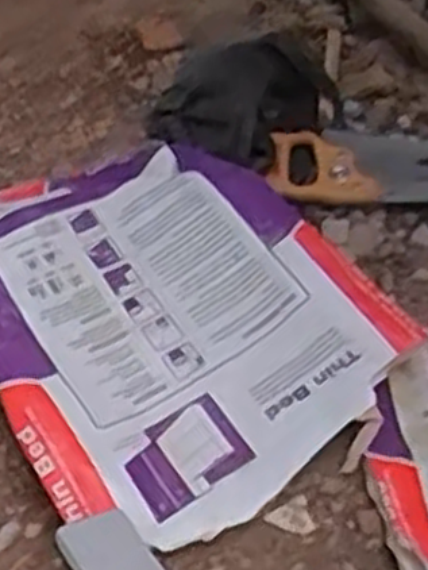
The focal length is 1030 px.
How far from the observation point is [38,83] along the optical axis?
1500 mm

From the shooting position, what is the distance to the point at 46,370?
1096mm

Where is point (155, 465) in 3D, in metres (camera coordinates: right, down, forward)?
(-0.060, 0.186, 1.054)

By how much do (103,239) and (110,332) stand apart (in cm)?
12.5

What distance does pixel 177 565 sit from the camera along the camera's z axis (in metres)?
0.997

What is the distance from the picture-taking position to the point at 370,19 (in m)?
1.536

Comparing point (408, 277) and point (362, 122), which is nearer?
point (408, 277)

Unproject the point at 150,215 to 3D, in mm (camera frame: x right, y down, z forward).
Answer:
(-76, -82, 1221)

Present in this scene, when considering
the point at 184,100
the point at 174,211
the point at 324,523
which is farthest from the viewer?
the point at 184,100

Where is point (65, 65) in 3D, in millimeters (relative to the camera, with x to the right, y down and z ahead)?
(-220, -324, 1532)

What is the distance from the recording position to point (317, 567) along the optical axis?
3.270 feet

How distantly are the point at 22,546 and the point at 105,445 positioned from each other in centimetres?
13.2

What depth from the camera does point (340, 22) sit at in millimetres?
1566

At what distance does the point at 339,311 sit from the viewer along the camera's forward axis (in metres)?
1.113

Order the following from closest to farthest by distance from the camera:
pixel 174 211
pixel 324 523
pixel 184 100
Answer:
pixel 324 523 < pixel 174 211 < pixel 184 100

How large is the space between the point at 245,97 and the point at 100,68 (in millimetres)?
279

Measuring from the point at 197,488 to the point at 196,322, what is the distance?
0.203 m

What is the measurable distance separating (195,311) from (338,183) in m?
0.269

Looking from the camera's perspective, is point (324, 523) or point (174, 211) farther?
point (174, 211)

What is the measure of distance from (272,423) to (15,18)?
0.856 meters

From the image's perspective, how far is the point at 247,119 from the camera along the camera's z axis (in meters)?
1.329

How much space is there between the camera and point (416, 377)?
3.713 feet
